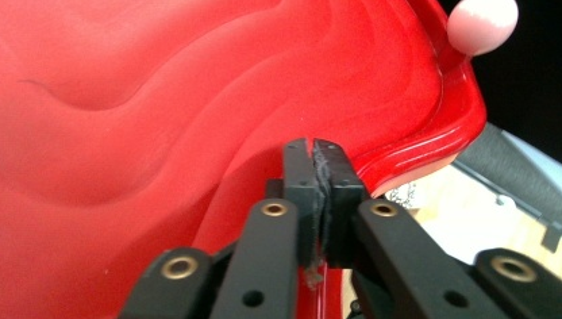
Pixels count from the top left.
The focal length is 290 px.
The spot at x=493, y=170 and the spot at x=212, y=110: which is further from the camera? Tell me briefly.
=> Farther: the spot at x=493, y=170
which is nearer, the spot at x=184, y=141 or the spot at x=416, y=54
Tell me briefly.
=> Closer: the spot at x=184, y=141
Between the spot at x=184, y=141 and the spot at x=364, y=99, how far is it? Tell me briefly.
=> Estimated: 9.8 cm.
Estimate how far from the lens the spot at x=364, y=99 is. Tell me briefly.
=> 16.3 cm or so.
